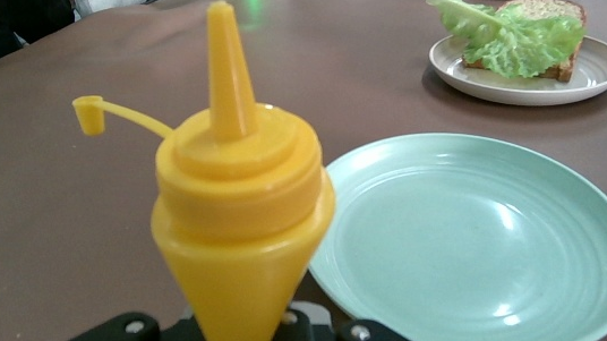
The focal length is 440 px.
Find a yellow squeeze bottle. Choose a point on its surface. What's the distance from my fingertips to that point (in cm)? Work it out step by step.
Where the fingertips would meet: at (267, 286), depth ≈ 16.4 cm
Yellow squeeze bottle: at (244, 209), depth ≈ 8.4 cm
Ahead = object depth - fingertip depth = 8.4 - 16.4 = -8.0 cm
Right of the fingertips ≈ 0.1 cm
Down from the fingertips ≈ -4.4 cm
Distance = √(ahead² + right² + down²) = √((-8.0)² + 0.1² + (-4.4)²) = 9.1 cm
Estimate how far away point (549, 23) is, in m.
0.479
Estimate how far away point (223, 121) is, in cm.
8.9
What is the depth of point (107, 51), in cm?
74.5
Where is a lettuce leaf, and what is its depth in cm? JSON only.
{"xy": [515, 45], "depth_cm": 48.0}
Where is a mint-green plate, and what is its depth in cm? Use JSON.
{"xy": [468, 243], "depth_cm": 28.5}
